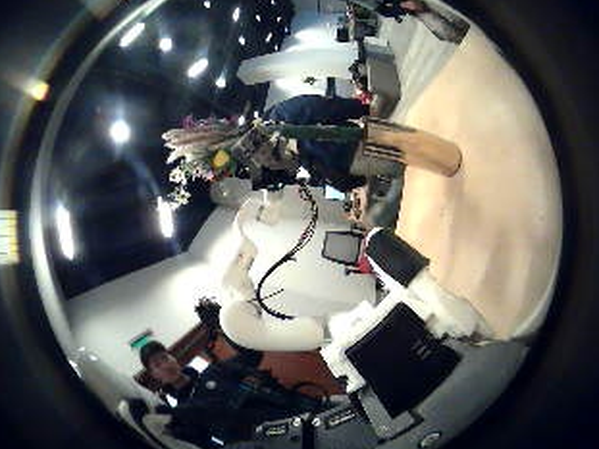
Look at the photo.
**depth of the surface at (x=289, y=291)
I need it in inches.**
76.8 inches.

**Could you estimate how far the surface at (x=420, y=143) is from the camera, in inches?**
9.9 inches.

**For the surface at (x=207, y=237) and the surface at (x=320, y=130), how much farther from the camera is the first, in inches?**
95.2 inches.

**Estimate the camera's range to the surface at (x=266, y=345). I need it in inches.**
11.8 inches.

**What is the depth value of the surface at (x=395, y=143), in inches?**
10.7 inches.

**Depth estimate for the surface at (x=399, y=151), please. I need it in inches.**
11.0 inches.

